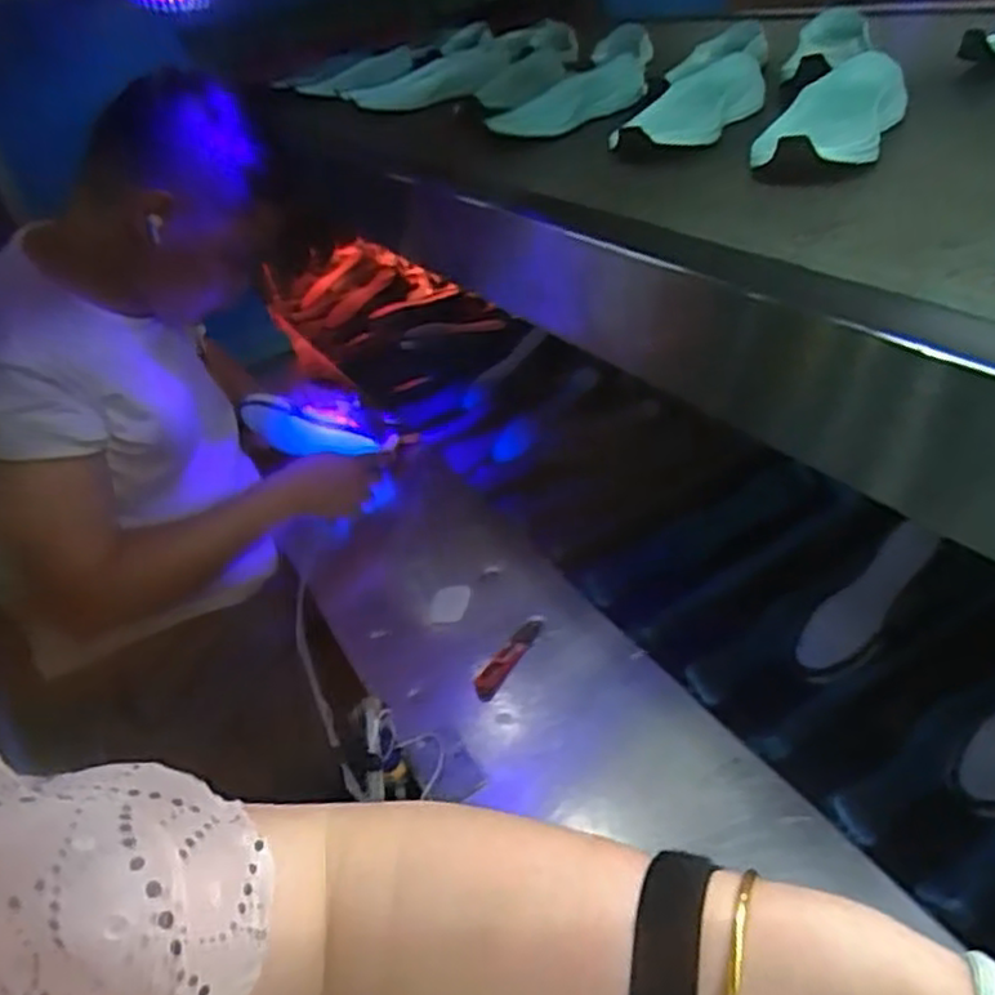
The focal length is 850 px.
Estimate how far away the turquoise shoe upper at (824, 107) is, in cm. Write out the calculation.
Endpoints: (868, 50), (757, 169)
True span ≈ 12.8 cm
Span in the image = √((868 - 757)² + (169 - 50)²) = 163 px
Distance = focal length · true span / span in the image = 850 · 12.8 / 163 = 66.7 cm
